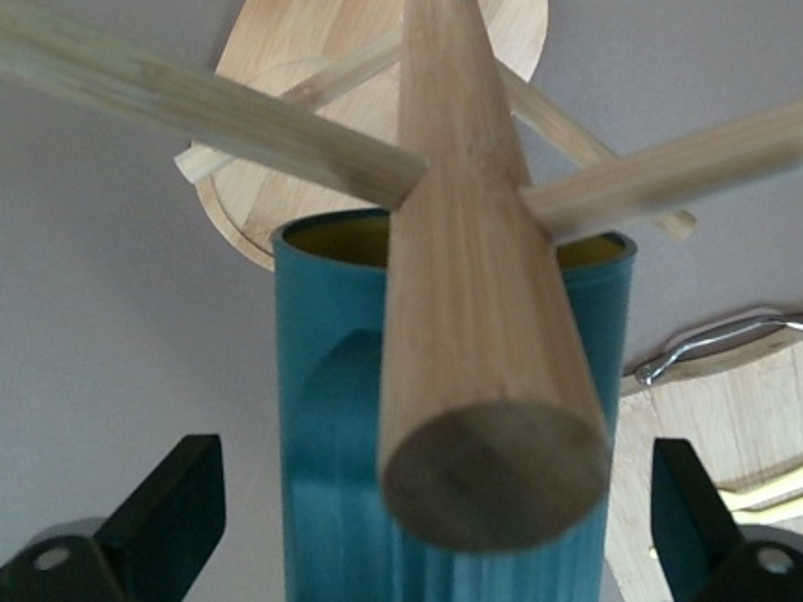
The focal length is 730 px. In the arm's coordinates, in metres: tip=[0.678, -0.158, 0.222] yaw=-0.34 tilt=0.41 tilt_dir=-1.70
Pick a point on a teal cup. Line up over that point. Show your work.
Teal cup: at (366, 582)
Going straight down, the gripper lands at: (417, 118)
Gap right in the picture ≈ -0.012 m
Gap up in the picture ≈ 0.022 m (as if seen from straight overhead; perspective puts the point's pixel below the landing spot)
Picture right, in the arm's axes = (cos(yaw), sin(yaw)) = (cos(-0.34), sin(-0.34)) = (0.943, -0.333)
Picture up, in the arm's axes = (-sin(yaw), cos(yaw)) = (0.333, 0.943)
Move = gap right × picture right + gap up × picture up = -0.012 × (0.943, -0.333) + 0.022 × (0.333, 0.943) = (-0.004, 0.025) m
Goal = tip + move = (0.678, -0.158) + (-0.004, 0.025) = (0.674, -0.133) m
Distance to move = √((-0.004)² + 0.025²) = 0.025 m
Lined up before moving (within 0.02 m)? 0.025 ≥ 0.02, so no
